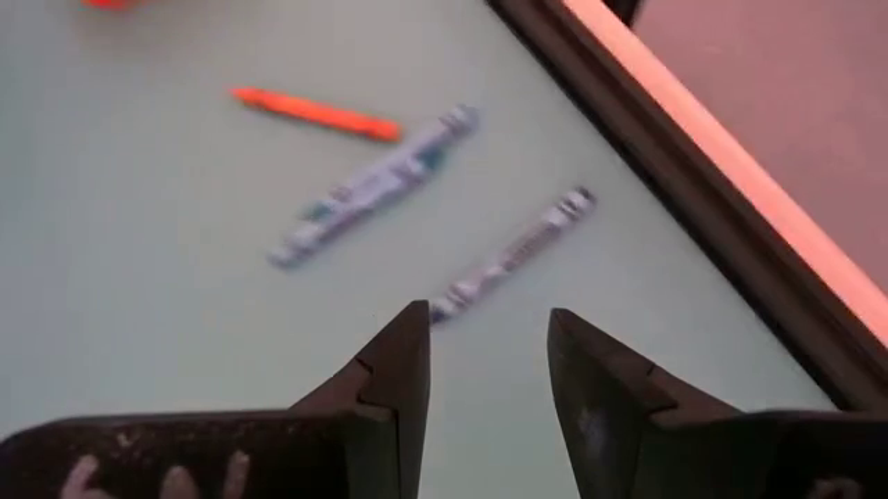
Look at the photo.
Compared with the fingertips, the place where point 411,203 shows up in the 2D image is higher.
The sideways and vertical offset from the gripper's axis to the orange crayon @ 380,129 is 4 cm left and 3 cm up.
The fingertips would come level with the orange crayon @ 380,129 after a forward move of 13 cm.
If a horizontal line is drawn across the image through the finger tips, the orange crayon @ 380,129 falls above it.
